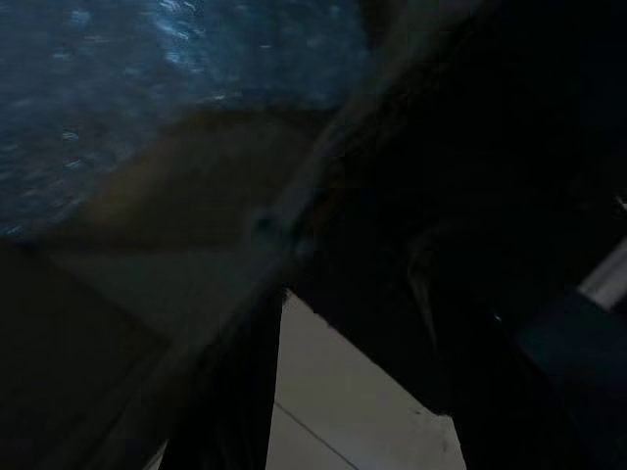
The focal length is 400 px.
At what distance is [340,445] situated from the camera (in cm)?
80.0
